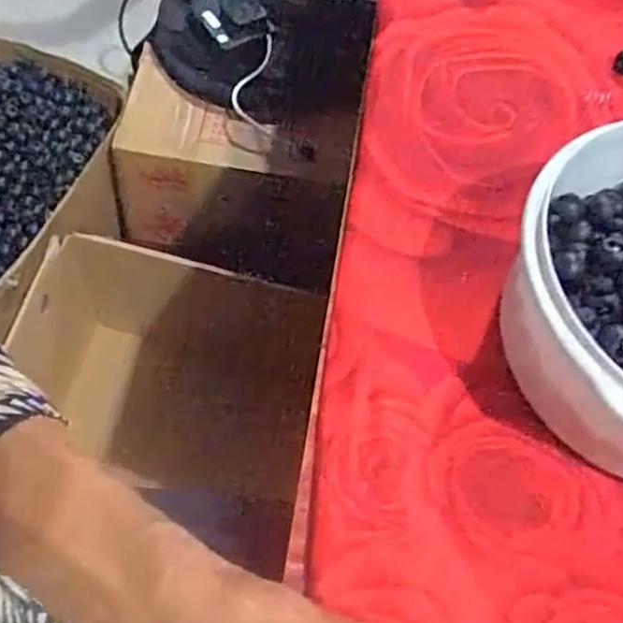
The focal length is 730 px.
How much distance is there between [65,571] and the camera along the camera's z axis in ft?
0.793

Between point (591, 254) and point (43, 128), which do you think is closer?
point (591, 254)

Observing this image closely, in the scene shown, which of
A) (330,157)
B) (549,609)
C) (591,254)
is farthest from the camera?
(330,157)

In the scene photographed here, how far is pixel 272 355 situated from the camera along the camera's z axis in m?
0.741

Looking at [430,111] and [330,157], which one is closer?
[430,111]

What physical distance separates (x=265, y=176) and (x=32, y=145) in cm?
24.2

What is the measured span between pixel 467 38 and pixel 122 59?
848 millimetres

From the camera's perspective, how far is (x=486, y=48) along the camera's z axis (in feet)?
1.451

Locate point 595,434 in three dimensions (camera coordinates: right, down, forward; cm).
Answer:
(11.5, 5.0, 29.8)

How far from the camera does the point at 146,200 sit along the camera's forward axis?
0.796 meters

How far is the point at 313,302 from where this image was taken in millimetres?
716

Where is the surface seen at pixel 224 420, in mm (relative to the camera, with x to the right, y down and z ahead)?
(-91, 113, 758)

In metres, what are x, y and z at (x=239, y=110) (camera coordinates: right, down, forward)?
(-0.078, -0.215, 0.785)

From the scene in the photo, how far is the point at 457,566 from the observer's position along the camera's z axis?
289 millimetres

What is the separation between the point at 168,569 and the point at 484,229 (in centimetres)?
23.6

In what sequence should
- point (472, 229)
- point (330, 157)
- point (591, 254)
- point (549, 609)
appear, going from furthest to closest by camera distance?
point (330, 157) → point (472, 229) → point (591, 254) → point (549, 609)

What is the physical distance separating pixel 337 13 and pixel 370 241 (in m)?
0.512

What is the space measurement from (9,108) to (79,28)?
1.790 ft

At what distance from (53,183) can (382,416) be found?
549 mm

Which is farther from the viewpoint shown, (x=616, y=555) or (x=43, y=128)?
(x=43, y=128)

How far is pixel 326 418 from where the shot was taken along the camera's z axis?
1.070ft

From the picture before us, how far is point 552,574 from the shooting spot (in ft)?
0.969

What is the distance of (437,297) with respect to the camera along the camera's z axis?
0.357 m
